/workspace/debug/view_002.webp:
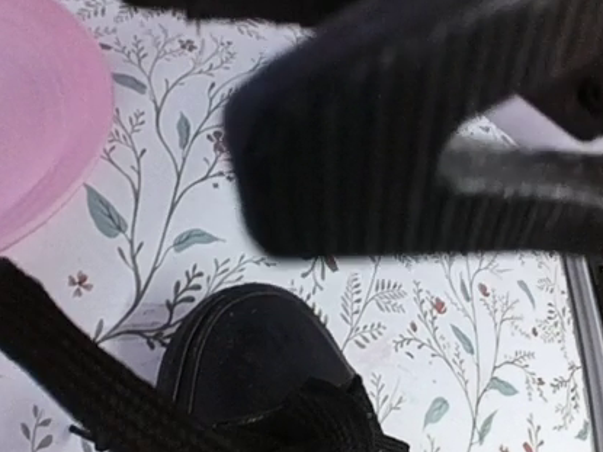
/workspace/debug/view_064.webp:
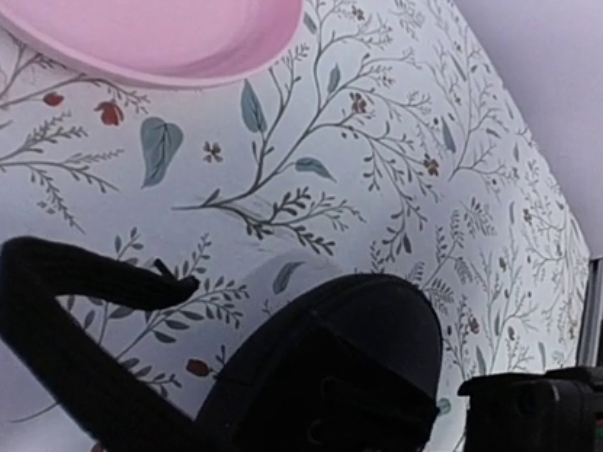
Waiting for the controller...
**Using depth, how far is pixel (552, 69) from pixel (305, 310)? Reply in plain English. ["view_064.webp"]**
It comes to 505 mm.

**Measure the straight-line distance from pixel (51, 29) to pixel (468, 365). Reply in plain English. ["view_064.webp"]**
approx 293 mm

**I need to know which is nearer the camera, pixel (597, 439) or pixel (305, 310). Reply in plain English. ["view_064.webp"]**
Should be pixel (597, 439).

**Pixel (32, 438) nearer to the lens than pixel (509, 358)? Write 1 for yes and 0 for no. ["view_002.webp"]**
1

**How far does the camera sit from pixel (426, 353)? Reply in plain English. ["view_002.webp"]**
About 265 mm.

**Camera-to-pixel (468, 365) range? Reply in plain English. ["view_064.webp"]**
The depth is 295 mm.

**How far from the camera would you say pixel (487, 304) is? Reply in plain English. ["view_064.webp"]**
It's about 334 mm away.

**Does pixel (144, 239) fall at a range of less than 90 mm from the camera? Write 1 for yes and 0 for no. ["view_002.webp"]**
0

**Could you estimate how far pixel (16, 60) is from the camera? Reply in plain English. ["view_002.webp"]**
It's about 223 mm away.

